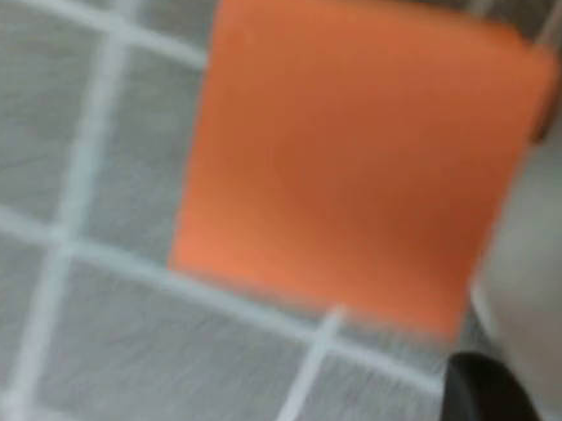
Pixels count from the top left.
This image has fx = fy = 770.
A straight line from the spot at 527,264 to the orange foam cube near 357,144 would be 4.6 cm long.
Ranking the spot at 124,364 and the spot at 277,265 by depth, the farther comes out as the spot at 124,364.
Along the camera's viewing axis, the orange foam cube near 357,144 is 10.6 cm out.
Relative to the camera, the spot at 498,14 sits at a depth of 12.9 cm.
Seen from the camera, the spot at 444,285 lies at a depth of 11.2 cm.
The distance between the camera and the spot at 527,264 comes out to 13.4 cm.
